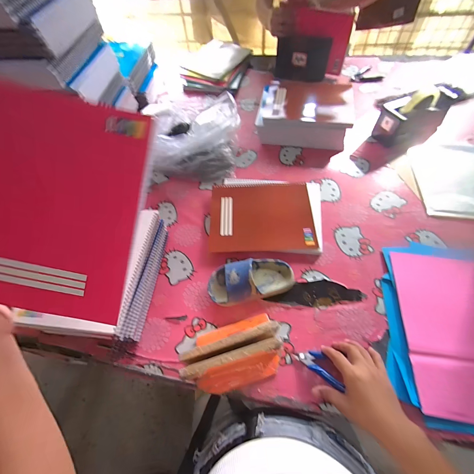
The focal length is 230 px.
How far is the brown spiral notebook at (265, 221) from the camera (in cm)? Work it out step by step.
Edge pixels: (209, 215), (321, 217)
Real size ~ 27.6 cm
Size in pixels = sqrt((321 - 209)**2 + (217 - 215)**2) = 112 px
Distance = focal length * real size / size in pixels = 230 * 27.6 / 112 = 56.7 cm
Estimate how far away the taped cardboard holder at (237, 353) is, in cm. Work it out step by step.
Edge pixels: (179, 376), (282, 341)
Real size ~ 18.1 cm
Size in pixels = sqrt((282 - 179)**2 + (376 - 341)**2) = 109 px
Distance = focal length * real size / size in pixels = 230 * 18.1 / 109 = 38.2 cm
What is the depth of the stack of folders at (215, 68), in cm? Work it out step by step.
Edge pixels: (179, 65), (249, 65)
Real size ~ 28.8 cm
Size in pixels = 249 - 179 = 70 px
Distance = focal length * real size / size in pixels = 230 * 28.8 / 70 = 94.6 cm
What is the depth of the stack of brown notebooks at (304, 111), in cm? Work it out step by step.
Edge pixels: (255, 116), (355, 116)
Real size ~ 31.0 cm
Size in pixels = 355 - 255 = 100 px
Distance = focal length * real size / size in pixels = 230 * 31.0 / 100 = 71.3 cm
